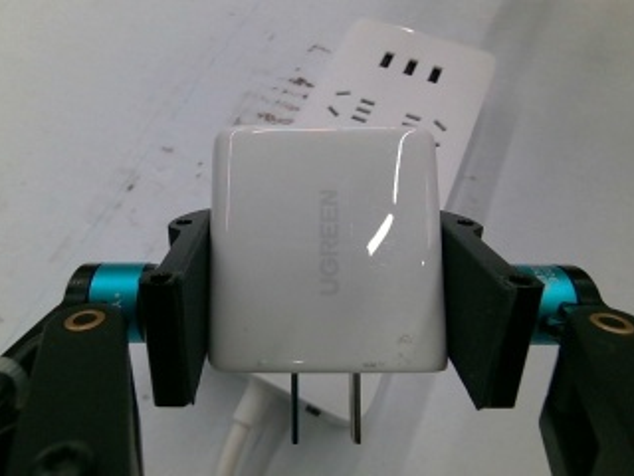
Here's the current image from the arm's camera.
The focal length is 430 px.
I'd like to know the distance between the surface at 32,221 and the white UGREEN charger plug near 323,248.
It's about 21.9 centimetres.
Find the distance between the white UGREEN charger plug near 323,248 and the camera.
The depth is 7.7 centimetres.
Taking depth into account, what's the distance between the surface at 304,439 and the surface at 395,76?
Approximately 19.0 centimetres.
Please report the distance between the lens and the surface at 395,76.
Roughly 24.1 centimetres.
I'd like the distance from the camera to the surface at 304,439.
The camera is 18.5 centimetres from the surface at 304,439.
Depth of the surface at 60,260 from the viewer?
Its depth is about 21.7 centimetres.
